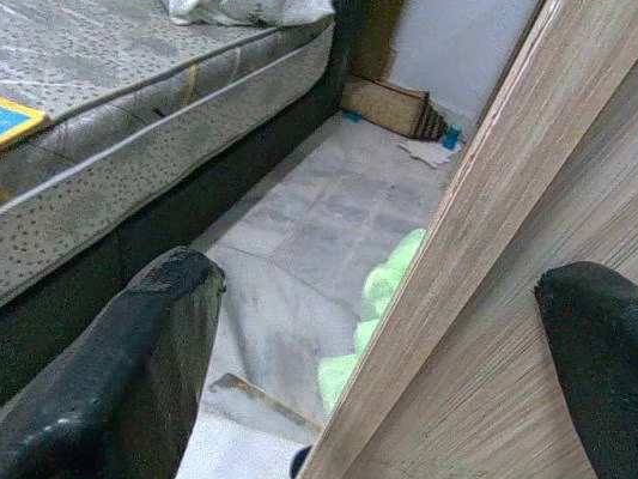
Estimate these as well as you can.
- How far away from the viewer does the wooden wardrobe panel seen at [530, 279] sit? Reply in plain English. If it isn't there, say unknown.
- The wooden wardrobe panel seen at [530, 279] appears at a camera distance of 4 in.
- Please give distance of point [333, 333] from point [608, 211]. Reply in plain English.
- The straight-line distance between point [333, 333] and point [608, 211] is 37 in.
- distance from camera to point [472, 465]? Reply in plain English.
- From the lens, point [472, 465] is about 5 in away.
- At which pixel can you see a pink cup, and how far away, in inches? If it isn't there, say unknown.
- unknown
